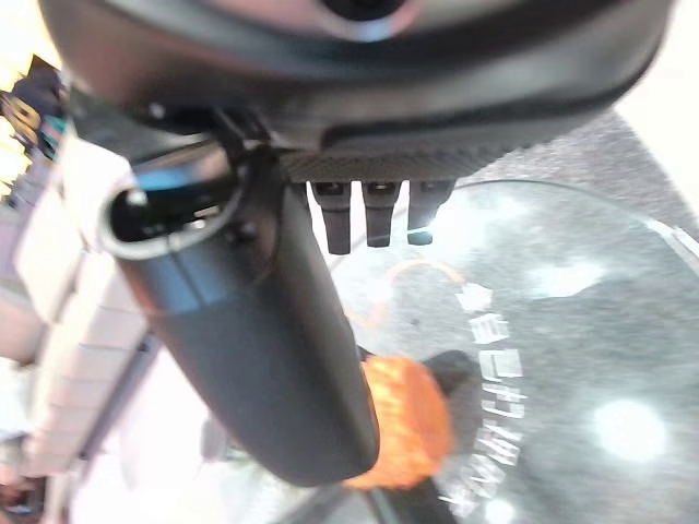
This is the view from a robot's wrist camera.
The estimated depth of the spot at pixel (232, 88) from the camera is 4.3 centimetres.
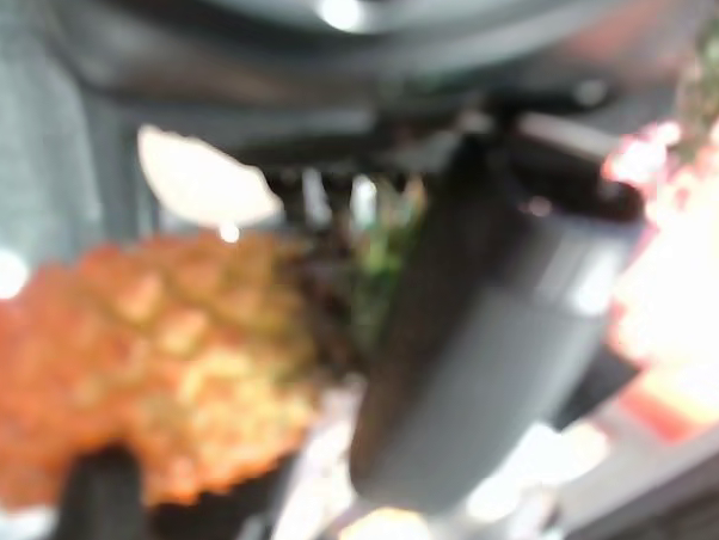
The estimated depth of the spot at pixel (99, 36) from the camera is 4.1 centimetres.
